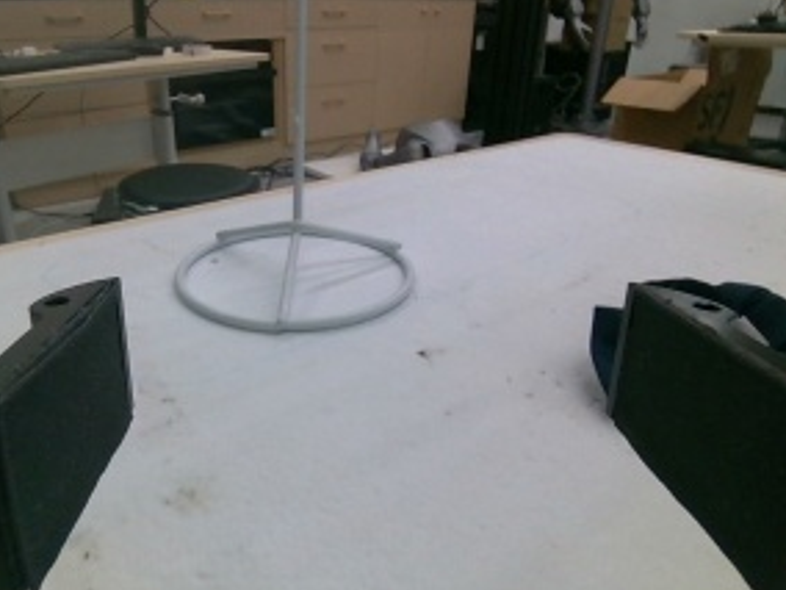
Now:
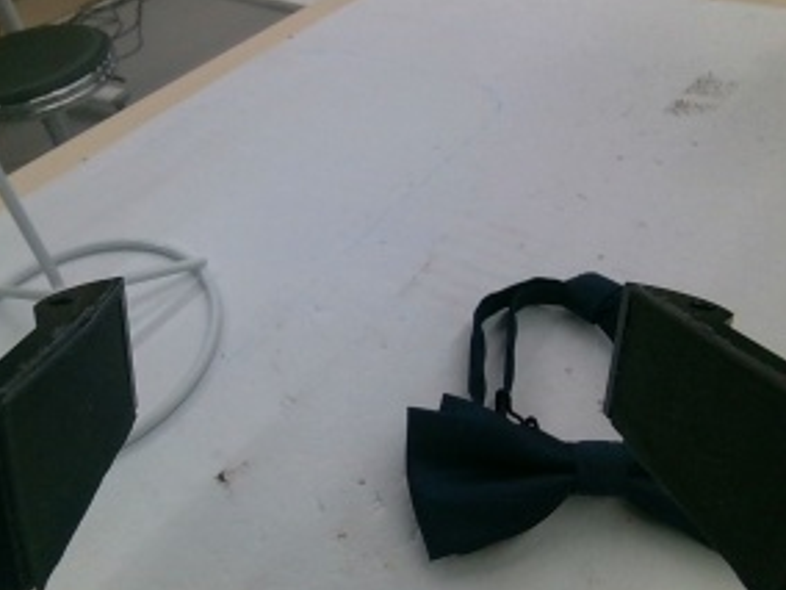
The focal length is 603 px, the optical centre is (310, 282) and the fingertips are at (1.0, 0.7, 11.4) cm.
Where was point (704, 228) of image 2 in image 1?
out of view
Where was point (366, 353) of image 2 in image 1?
[538, 312]
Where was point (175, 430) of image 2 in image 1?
[380, 326]
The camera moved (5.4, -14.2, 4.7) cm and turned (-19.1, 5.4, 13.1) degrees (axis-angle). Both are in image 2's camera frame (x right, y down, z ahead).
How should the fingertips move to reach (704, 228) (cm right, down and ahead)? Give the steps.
In image 1: out of view, so can't triangulate
Depth by eye ≈ 28.1 cm
Right of the camera ≈ 18.5 cm
Down from the camera ≈ -2.6 cm
Offset = (right, down, depth) - fingertips = (18.5, -2.6, 28.1) - (1.0, 0.7, 11.4) = (17.5, -3.3, 16.7) cm
Between the fingers? no
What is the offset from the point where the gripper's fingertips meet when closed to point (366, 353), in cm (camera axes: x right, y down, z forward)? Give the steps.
In image 1: (538, 312)
Lens distortion: small
Without the rotation = (538, 312) rotated by (19.1, -5.4, -13.1) degrees = (463, 62)
Disparity in y = 62 - 353 = -291 px
Pixels from centre = 62 - 282 = -220 px
Depth = (focal length × move down - pixels from centre × move ahead) / disparity = (603 × (-14.2) - (-220) × 4.7) / (-291) = (-8562.6 - (-1034)) / (-291) = -7528.6 / (-291) = 25.9 cm
Right of the camera = (x - centre x) × depth / focal length = (366 - 310) × 25.9 / 603 = 2.4 cm
Down from the camera = (y - centre y) × depth / focal length = (353 - 282) × 25.9 / 603 = 3.0 cm
Offset = (right, down, depth) - fingertips = (2.4, 3.0, 25.9) - (1.0, 0.7, 11.4) = (1.4, 2.3, 14.5) cm
Between the fingers? no
